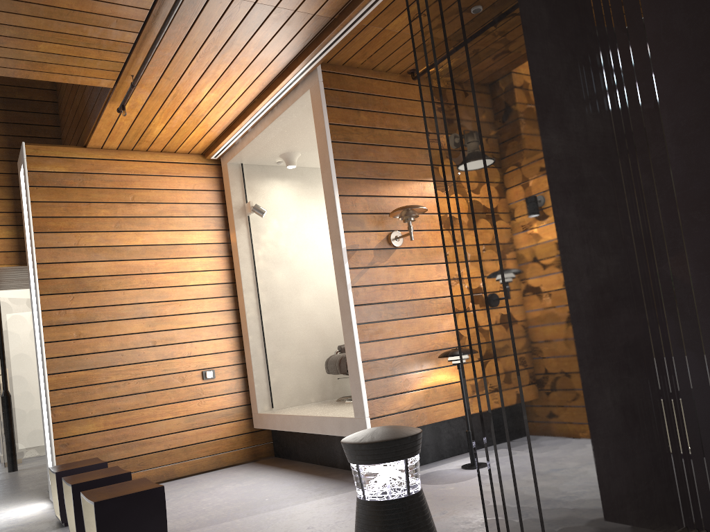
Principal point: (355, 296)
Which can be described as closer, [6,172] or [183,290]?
[183,290]

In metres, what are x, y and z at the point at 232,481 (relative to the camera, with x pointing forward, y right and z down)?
(5.12, -1.02, 1.54)

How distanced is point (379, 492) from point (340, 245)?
266cm

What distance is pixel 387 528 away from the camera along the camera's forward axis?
1.88m

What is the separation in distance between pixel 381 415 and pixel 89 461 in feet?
7.36

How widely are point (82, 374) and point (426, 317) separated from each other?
2965mm

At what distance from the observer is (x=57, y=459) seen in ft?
16.5

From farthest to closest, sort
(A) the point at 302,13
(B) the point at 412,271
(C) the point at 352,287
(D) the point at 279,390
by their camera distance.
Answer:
(D) the point at 279,390, (B) the point at 412,271, (C) the point at 352,287, (A) the point at 302,13

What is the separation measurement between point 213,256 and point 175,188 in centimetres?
74

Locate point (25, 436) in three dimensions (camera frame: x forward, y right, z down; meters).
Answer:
(8.55, -4.59, 1.95)

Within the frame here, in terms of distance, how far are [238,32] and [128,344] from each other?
9.52 feet

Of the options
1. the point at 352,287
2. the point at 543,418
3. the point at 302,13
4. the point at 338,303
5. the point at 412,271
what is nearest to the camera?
the point at 543,418

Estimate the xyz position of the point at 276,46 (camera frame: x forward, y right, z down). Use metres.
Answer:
(4.19, -0.53, -1.71)

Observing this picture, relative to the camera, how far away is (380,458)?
189 centimetres

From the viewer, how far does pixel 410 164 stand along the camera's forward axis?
485 cm

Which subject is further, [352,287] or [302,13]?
[352,287]

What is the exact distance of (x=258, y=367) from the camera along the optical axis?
5.90 metres

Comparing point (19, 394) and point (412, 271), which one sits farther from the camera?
point (19, 394)

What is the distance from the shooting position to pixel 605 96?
83.4 inches

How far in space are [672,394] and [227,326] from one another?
454 cm

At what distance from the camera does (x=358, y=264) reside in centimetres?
442

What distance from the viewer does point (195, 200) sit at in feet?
19.7

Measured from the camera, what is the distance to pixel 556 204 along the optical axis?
190cm
